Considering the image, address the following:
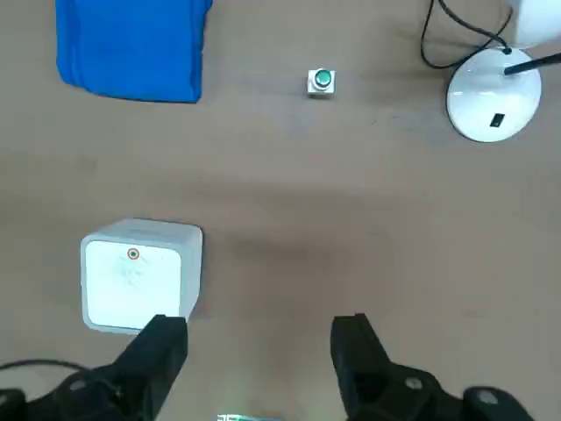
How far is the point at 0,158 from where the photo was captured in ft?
1.814

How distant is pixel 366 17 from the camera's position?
1.638 feet

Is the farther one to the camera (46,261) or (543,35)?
(46,261)

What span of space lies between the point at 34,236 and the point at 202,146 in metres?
0.338

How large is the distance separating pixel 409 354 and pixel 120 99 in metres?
0.673

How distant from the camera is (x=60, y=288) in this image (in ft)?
1.996

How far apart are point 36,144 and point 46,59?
0.134 m

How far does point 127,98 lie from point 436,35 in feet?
1.580

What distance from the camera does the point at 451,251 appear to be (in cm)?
58.5

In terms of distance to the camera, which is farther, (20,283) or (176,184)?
(20,283)

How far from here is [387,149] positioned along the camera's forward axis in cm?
54.6

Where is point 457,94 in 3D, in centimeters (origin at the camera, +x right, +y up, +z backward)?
(26.7, 18.4, -51.6)

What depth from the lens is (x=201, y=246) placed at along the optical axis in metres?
0.575

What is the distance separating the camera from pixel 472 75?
50.7 cm

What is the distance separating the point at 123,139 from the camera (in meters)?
0.544

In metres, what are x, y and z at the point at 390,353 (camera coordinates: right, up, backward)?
(0.201, -0.260, -0.633)

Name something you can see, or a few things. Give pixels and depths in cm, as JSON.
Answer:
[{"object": "green button", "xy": [321, 81], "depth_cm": 44.7}]

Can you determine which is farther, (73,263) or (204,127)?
(73,263)
